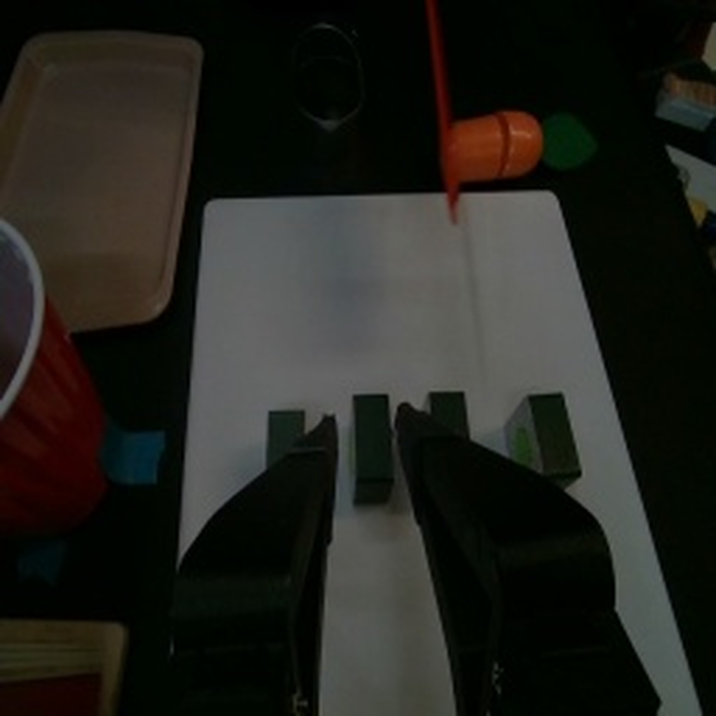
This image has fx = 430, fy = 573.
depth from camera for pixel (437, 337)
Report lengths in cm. 27.2 cm.
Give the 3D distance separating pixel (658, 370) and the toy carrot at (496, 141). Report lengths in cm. Roughly 15.5 cm.
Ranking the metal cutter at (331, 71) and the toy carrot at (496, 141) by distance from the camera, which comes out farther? The metal cutter is farther.
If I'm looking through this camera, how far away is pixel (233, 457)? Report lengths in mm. 242 mm.
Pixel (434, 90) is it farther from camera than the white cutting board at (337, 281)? Yes
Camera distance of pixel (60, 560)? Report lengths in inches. 8.8 in from the camera.
